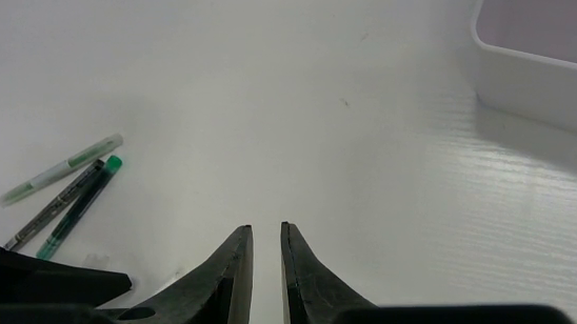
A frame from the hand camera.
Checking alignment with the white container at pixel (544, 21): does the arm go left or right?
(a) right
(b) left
(a)
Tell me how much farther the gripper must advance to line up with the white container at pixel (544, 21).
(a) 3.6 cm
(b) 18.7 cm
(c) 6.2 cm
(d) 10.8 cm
(d)
